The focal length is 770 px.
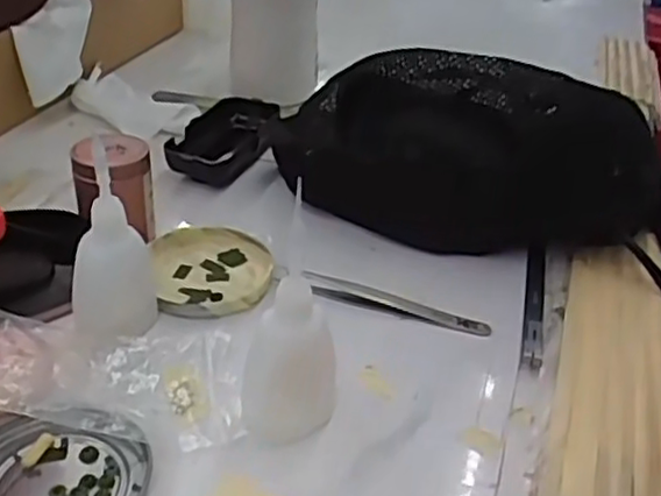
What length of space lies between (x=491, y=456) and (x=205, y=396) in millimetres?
139

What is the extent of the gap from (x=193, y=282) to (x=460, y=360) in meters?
0.162

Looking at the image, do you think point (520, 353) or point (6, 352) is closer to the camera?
point (6, 352)

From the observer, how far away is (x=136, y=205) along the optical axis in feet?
1.535

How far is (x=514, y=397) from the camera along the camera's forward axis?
1.288ft

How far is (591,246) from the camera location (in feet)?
1.642

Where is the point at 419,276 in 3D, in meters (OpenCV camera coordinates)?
(0.055, 0.018, 0.474)

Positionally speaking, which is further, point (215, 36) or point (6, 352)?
point (215, 36)

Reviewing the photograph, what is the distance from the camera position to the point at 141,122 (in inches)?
24.85

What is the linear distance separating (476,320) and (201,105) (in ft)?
1.045

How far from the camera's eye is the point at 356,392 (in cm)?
38.6

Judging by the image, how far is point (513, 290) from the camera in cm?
46.6

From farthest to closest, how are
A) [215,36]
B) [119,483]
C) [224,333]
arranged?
[215,36] → [224,333] → [119,483]

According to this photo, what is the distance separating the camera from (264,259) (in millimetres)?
469

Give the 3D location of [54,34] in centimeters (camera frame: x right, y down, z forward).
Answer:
(-21.1, -16.3, 59.1)

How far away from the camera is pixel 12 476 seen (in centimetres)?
33.3

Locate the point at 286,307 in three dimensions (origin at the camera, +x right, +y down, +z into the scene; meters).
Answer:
(-0.019, 0.026, 0.329)

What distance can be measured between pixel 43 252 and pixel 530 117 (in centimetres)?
29.7

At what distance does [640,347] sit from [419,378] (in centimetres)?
12.8

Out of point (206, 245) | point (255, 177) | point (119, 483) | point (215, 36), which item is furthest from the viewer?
point (215, 36)

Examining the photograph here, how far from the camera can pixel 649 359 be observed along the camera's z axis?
41.8cm

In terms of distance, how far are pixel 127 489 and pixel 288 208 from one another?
10.02 inches

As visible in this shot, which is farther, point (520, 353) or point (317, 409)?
point (520, 353)
